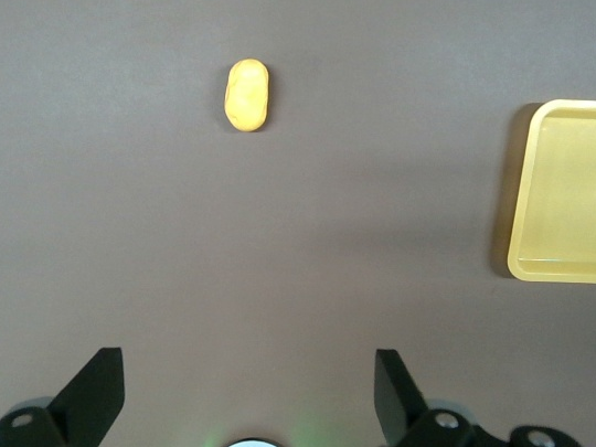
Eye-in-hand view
how far do the fingers have to go forward to get to the potato
A. 0.172m
B. 0.394m
C. 0.260m
B
Left or right: which way must the jaws travel to line up with the potato?
A. right
B. left
B
